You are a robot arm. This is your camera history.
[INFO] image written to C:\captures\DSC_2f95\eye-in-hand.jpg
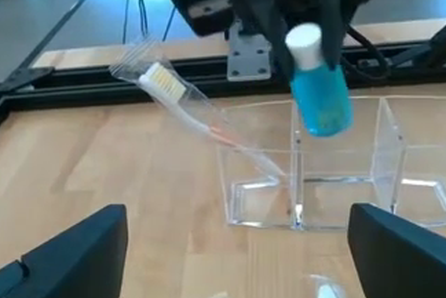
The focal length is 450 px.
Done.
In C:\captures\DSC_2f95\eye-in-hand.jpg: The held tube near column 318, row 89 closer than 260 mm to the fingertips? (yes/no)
yes
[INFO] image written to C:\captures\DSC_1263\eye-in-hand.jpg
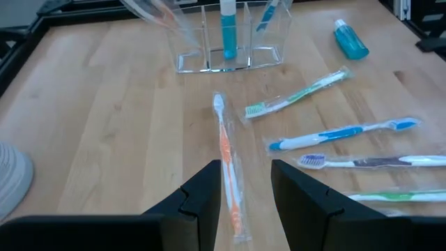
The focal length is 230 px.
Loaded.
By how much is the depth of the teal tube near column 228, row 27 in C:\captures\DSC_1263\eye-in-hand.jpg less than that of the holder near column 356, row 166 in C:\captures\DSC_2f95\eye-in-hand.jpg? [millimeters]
53 mm
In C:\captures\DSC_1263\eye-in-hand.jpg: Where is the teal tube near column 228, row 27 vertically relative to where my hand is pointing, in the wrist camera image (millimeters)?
up by 81 mm
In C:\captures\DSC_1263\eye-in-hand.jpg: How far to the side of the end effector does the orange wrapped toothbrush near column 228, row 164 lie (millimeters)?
left by 7 mm
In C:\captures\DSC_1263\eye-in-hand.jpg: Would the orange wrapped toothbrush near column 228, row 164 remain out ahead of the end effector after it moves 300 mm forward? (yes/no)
no
